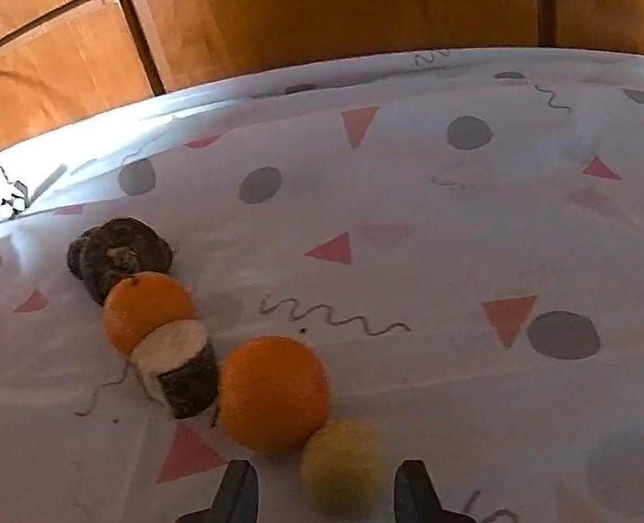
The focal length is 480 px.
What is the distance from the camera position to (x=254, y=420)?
0.141m

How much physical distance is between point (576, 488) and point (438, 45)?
0.410 m

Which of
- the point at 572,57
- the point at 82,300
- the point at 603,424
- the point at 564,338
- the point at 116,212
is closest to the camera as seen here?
the point at 603,424

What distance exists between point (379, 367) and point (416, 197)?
12.1 cm

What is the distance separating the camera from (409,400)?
0.537 feet

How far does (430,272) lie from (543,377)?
2.93 inches

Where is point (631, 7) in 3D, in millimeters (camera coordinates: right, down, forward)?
(303, -273, 366)

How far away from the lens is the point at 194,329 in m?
0.182

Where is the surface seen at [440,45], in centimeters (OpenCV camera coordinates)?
(11.1, -21.0, 42.3)

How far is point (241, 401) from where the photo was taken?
14.3cm

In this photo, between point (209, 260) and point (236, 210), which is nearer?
point (209, 260)

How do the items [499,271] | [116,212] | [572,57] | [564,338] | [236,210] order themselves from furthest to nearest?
1. [572,57]
2. [116,212]
3. [236,210]
4. [499,271]
5. [564,338]

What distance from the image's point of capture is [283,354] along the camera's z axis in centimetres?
14.9

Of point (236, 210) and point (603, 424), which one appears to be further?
point (236, 210)

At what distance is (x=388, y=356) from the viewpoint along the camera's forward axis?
0.181 metres

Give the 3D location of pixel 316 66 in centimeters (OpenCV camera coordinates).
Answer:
(-0.5, -18.3, 42.7)

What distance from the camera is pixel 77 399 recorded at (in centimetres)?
18.9

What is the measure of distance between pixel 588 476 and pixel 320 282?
0.467 feet

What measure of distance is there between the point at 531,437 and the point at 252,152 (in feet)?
0.818

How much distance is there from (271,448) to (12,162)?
479 millimetres

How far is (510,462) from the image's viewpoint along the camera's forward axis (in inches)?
5.36

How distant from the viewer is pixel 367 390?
0.559 ft

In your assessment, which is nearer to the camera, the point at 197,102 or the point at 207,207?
the point at 207,207
